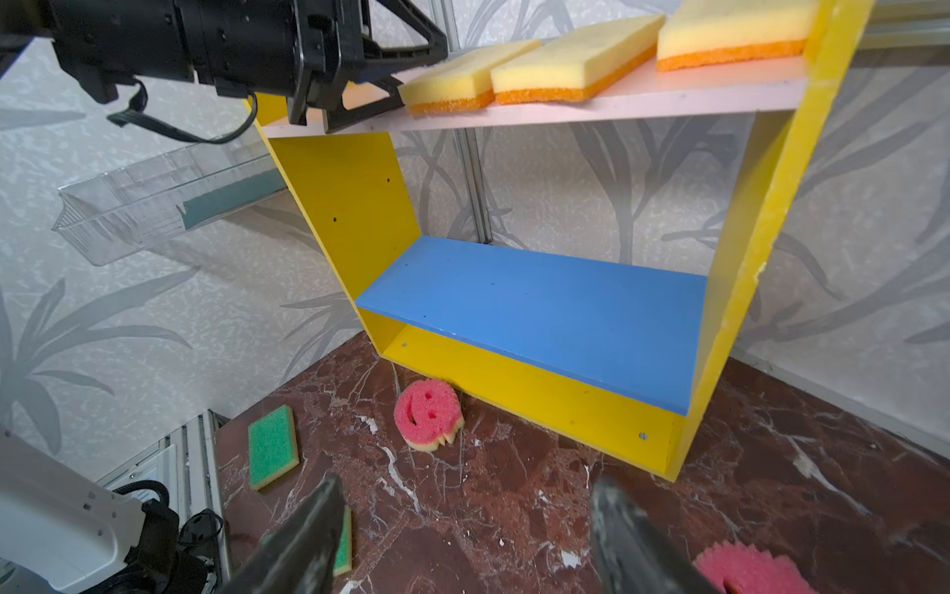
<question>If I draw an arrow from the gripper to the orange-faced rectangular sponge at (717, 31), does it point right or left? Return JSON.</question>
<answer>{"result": "right"}</answer>
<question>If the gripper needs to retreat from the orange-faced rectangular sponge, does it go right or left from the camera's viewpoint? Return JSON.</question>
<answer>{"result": "left"}</answer>
